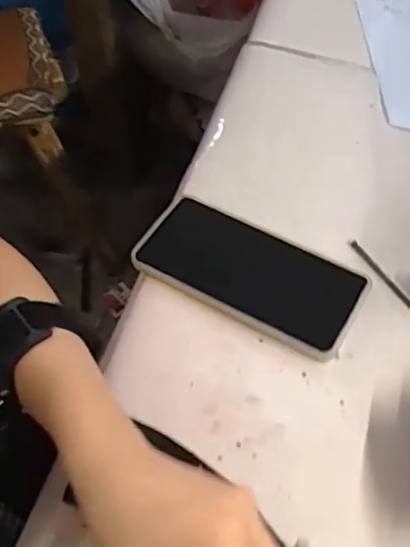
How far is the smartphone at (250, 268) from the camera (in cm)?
43.3
